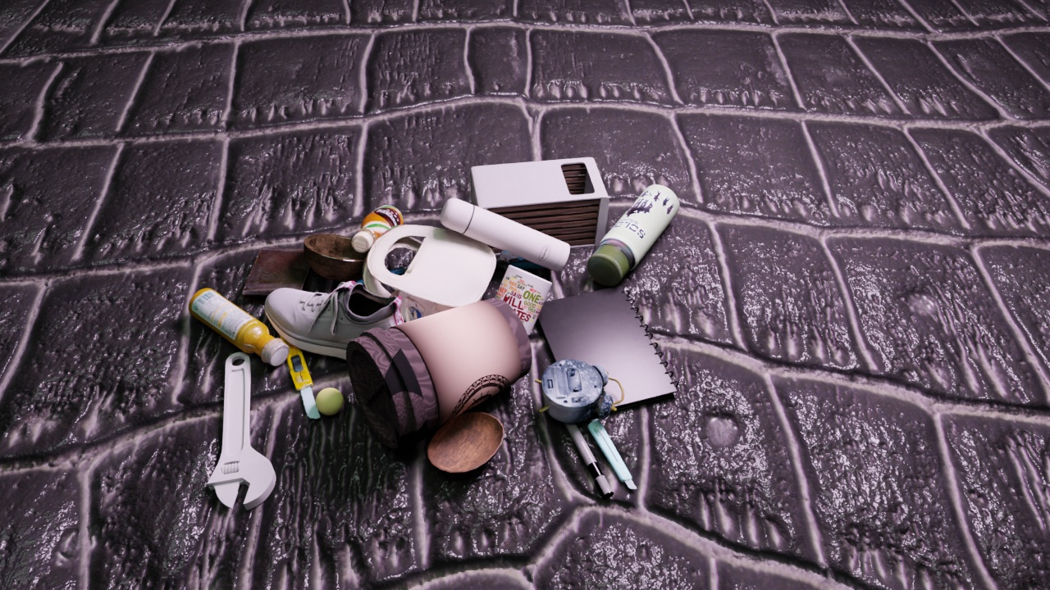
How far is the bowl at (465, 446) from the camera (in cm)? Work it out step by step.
Opposite edges: (429, 442), (502, 442)
Real size parallel to the image plane ≈ 10.3 cm
Apparent size = 502 - 429 = 73 px
Focal length ≈ 750 px
Distance from the camera = focal length · real size / apparent size = 750 · 10.3 / 73 = 105.8 cm
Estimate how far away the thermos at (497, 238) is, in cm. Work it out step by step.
Opposite edges: (441, 209), (568, 260)
Real size parallel to the image plane ≈ 22.9 cm
Apparent size = √((568 - 441)² + (260 - 209)²) = 137 px
Distance from the camera = focal length · real size / apparent size = 750 · 22.9 / 137 = 125.4 cm
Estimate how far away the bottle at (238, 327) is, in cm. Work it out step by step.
Opposite edges: (192, 295), (285, 361)
Real size parallel to the image plane ≈ 17.9 cm
Apparent size = √((285 - 192)² + (361 - 295)²) = 114 px
Distance from the camera = focal length · real size / apparent size = 750 · 17.9 / 114 = 117.8 cm
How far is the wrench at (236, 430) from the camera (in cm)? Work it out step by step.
Opposite edges: (248, 355), (225, 506)
Real size parallel to the image plane ≈ 22.1 cm
Apparent size = √((248 - 225)² + (506 - 355)²) = 153 px
Distance from the camera = focal length · real size / apparent size = 750 · 22.1 / 153 = 108.3 cm
